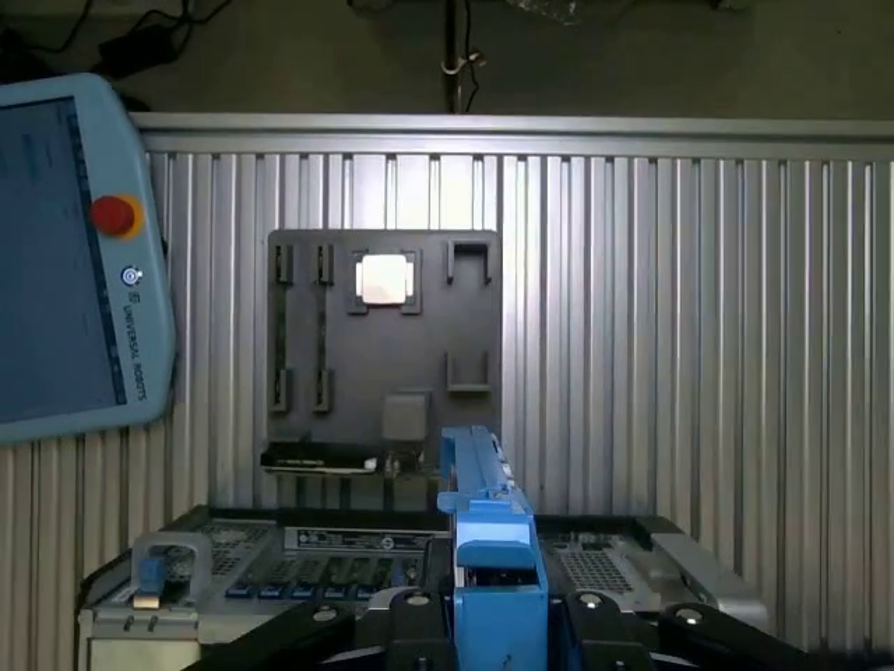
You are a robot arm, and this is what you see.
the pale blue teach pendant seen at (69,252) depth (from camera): 457 mm.
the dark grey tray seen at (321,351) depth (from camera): 483 mm.
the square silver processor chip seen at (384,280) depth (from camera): 475 mm.
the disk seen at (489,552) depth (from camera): 107 mm.
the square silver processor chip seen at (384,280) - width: 48 mm.
